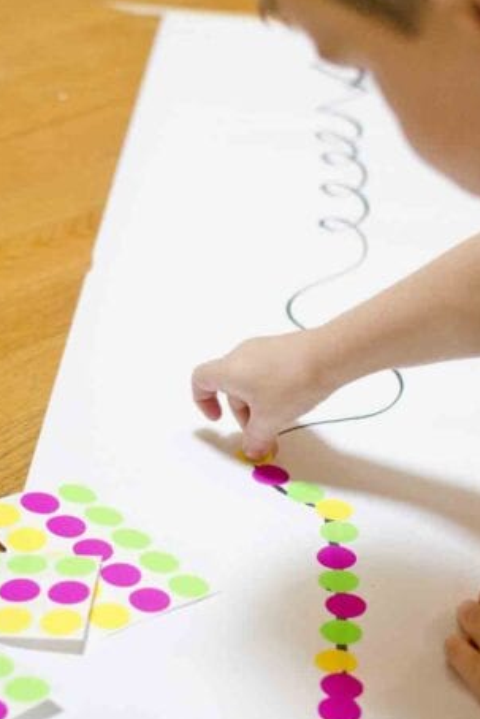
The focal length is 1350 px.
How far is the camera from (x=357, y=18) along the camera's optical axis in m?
0.54

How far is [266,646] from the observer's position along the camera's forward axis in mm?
635

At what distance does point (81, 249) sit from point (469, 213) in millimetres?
308

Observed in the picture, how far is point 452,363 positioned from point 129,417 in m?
0.21

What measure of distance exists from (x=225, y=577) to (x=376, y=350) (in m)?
0.16

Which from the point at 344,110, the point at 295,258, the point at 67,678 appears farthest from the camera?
the point at 344,110

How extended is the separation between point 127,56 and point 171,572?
0.72m

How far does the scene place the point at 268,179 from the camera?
108cm

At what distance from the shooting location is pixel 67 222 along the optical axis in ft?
3.28

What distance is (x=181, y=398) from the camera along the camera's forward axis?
2.66 feet

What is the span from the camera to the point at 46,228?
0.99 metres

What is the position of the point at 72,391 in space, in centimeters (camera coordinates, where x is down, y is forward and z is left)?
(2, 81, 10)

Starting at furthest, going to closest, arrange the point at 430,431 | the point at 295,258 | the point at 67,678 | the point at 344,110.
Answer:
the point at 344,110, the point at 295,258, the point at 430,431, the point at 67,678

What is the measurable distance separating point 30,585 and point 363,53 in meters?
0.30

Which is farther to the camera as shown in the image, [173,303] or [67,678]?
[173,303]

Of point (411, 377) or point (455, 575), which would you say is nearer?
point (455, 575)

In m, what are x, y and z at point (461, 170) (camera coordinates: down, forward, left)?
(-0.08, 0.56, -0.09)

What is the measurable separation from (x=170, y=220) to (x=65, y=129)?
0.19 m

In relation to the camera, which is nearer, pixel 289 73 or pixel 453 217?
pixel 453 217

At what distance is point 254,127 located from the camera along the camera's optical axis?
1167 mm

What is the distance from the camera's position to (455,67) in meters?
0.53

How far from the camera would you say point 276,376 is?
0.75m

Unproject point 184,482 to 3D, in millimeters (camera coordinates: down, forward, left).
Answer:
(68, 742, 31)
